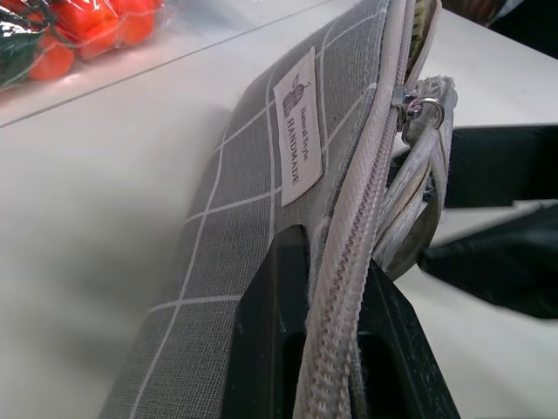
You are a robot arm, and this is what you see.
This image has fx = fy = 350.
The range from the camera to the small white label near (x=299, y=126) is 126 millimeters.
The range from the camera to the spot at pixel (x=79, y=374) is 111 millimeters.
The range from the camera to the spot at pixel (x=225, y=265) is 115 millimeters.
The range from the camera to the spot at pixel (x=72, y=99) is 207 millimeters.
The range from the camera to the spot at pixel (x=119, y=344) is 118 millimeters.
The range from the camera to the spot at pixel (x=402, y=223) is 92 millimeters.
